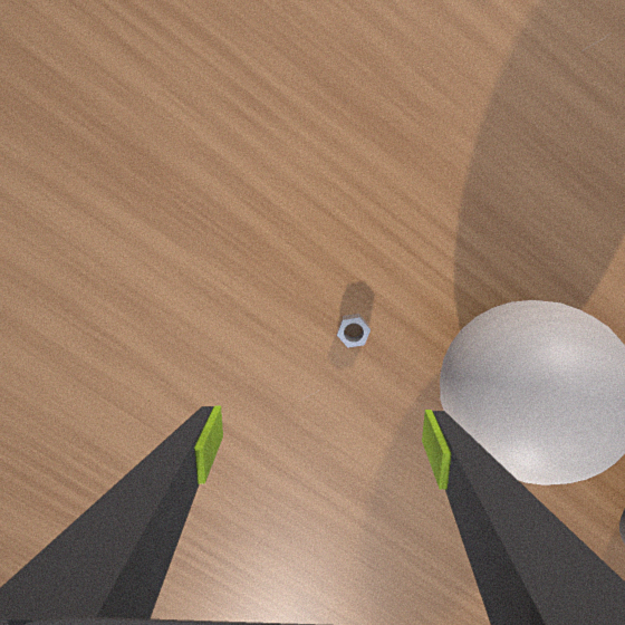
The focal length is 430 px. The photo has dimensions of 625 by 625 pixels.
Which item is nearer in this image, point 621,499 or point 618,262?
point 618,262

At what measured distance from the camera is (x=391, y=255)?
0.601 feet

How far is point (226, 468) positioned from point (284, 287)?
0.328 ft

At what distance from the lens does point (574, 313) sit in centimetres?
14.5

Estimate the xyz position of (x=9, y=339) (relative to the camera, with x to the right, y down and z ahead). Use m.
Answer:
(-0.145, 0.013, 0.205)

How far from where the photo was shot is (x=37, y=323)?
0.202 metres

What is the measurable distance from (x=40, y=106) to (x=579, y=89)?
0.696ft

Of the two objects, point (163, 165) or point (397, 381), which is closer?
point (163, 165)

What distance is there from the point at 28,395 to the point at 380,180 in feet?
0.649

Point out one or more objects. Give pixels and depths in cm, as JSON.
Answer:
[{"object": "ball", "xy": [539, 390], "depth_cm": 13.1}, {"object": "nut", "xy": [358, 338], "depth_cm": 19.0}]

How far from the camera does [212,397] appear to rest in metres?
0.207

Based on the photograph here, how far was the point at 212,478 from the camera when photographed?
8.68 inches

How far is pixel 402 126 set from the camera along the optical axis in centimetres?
16.9

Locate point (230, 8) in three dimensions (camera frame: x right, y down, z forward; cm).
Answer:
(-3.1, -11.4, 16.1)

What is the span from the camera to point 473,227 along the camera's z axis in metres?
0.178

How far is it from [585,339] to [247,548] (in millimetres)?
196

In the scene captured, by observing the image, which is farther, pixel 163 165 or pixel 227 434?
pixel 227 434

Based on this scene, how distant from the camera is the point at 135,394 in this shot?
209mm
